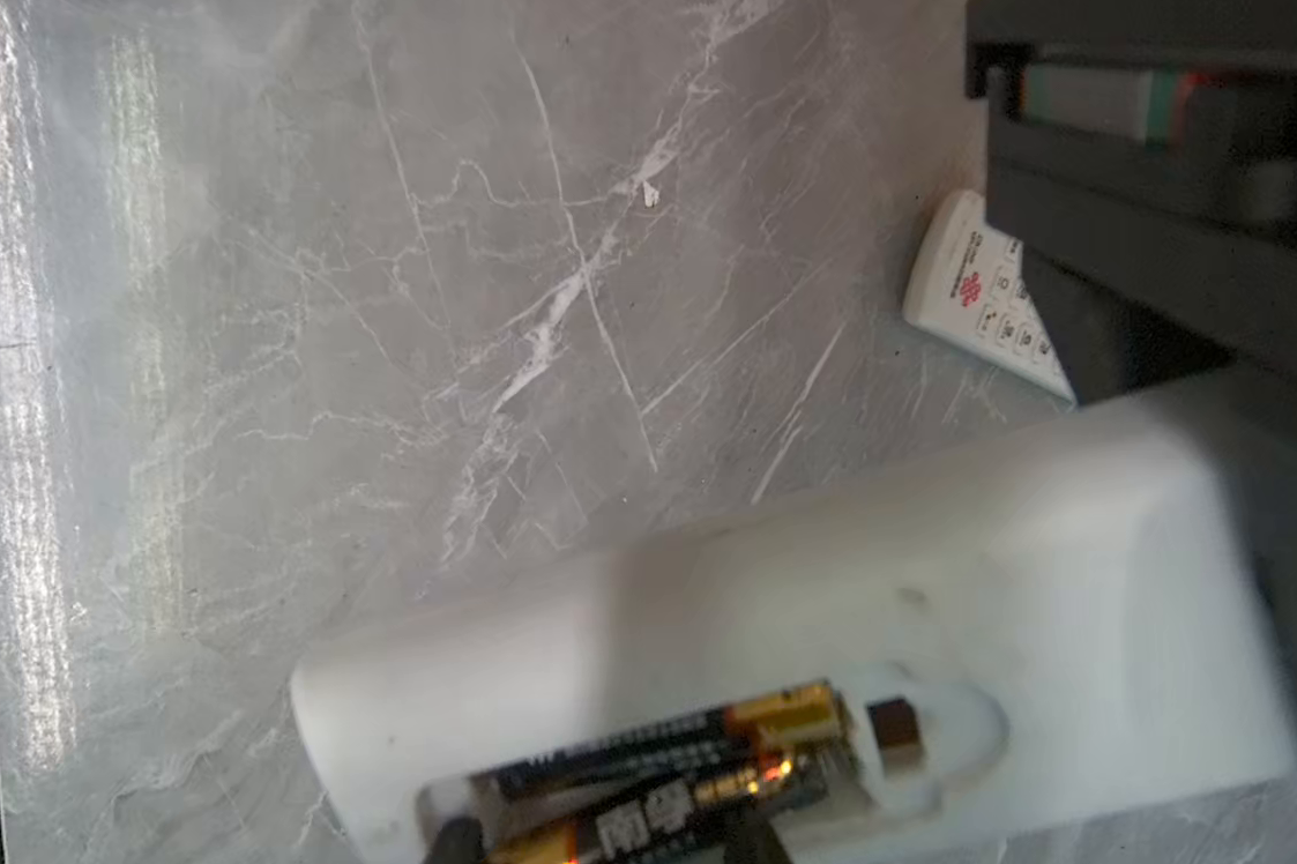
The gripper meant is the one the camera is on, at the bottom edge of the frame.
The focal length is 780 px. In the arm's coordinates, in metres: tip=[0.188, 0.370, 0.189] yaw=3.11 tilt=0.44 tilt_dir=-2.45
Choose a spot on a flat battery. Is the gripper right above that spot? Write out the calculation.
Flat battery: pixel (671, 734)
Going straight down, the gripper lands at: (612, 854)
Gap right in the picture ≈ 0.007 m
Gap up in the picture ≈ 0.015 m
Picture right, in the arm's axes = (cos(yaw), sin(yaw)) = (cos(3.11), sin(3.11)) = (-1.000, 0.032)
Picture up, in the arm's axes = (-sin(yaw), cos(yaw)) = (-0.032, -1.000)
Move = gap right * picture right + gap up * picture up = 0.007 * (-1.000, 0.032) + 0.015 * (-0.032, -1.000) = (-0.007, -0.015) m
Goal = tip + move = (0.188, 0.370) + (-0.007, -0.015) = (0.181, 0.355) m
Distance to move = sqrt((-0.007)^2 + (-0.015)^2) = 0.017 m
Lined up (within 0.02 m)? 0.017 < 0.02, so yes
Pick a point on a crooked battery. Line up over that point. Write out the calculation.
Crooked battery: pixel (625, 849)
Going straight down, the gripper lands at: (612, 854)
Gap right in the picture ≈ 0.002 m
Gap up in the picture ≈ 0.001 m
Picture right, in the arm's axes = (cos(yaw), sin(yaw)) = (cos(3.11), sin(3.11)) = (-1.000, 0.032)
Picture up, in the arm's axes = (-sin(yaw), cos(yaw)) = (-0.032, -1.000)
Move = gap right * picture right + gap up * picture up = 0.002 * (-1.000, 0.032) + 0.001 * (-0.032, -1.000) = (-0.002, -0.001) m
Goal = tip + move = (0.188, 0.370) + (-0.002, -0.001) = (0.186, 0.369) m
Distance to move = sqrt((-0.002)^2 + (-0.001)^2) = 0.002 m
Lined up before moving (within 0.02 m)? 0.002 < 0.02, so yes
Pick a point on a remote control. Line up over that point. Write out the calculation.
Remote control: pixel (735, 624)
Going straight down, the gripper lands at: (612, 854)
Gap right in the picture ≈ 0.011 m
Gap up in the picture ≈ 0.030 m
Picture right, in the arm's axes = (cos(yaw), sin(yaw)) = (cos(3.11), sin(3.11)) = (-1.000, 0.032)
Picture up, in the arm's axes = (-sin(yaw), cos(yaw)) = (-0.032, -1.000)
Move = gap right * picture right + gap up * picture up = 0.011 * (-1.000, 0.032) + 0.030 * (-0.032, -1.000) = (-0.012, -0.030) m
Goal = tip + move = (0.188, 0.370) + (-0.012, -0.030) = (0.176, 0.340) m
Distance to move = sqrt((-0.012)^2 + (-0.030)^2) = 0.032 m
Lined up before moving (within 0.02 m)? 0.032 >= 0.02, so no
